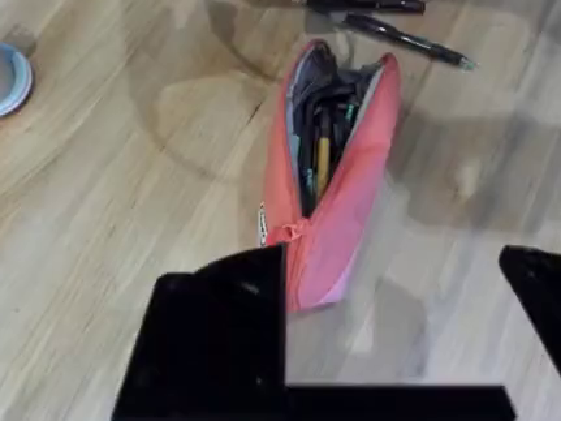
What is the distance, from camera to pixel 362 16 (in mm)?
496

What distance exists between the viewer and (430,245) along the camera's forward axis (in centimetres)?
44.1

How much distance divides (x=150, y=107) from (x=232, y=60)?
0.095 meters

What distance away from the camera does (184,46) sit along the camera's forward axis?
486 millimetres

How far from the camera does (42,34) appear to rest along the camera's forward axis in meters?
0.482

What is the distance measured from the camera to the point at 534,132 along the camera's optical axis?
0.478 meters

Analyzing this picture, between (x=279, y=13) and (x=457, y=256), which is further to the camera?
(x=279, y=13)

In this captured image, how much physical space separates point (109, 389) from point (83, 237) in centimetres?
13.3

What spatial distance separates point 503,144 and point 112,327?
409 millimetres

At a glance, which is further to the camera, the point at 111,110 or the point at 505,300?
the point at 111,110

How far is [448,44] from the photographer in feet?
1.644

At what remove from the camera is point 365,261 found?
43.4cm

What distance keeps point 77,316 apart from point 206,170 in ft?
0.561

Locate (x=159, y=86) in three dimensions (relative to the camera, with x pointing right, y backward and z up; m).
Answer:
(-0.119, -0.472, 0.122)

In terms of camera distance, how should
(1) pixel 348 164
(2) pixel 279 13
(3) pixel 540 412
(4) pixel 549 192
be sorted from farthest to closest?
(2) pixel 279 13 > (4) pixel 549 192 > (3) pixel 540 412 > (1) pixel 348 164

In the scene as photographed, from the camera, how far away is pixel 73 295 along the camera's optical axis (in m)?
0.414

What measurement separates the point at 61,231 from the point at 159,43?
20.9 centimetres

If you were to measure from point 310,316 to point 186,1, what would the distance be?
34.4cm

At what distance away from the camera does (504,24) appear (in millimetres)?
512

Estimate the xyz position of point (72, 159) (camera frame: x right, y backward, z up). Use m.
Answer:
(-0.195, -0.448, 0.047)

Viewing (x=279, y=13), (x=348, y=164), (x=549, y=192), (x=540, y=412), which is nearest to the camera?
(x=348, y=164)

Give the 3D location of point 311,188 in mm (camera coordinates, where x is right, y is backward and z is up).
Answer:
(28, -415, 19)

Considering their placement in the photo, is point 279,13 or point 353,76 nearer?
point 353,76
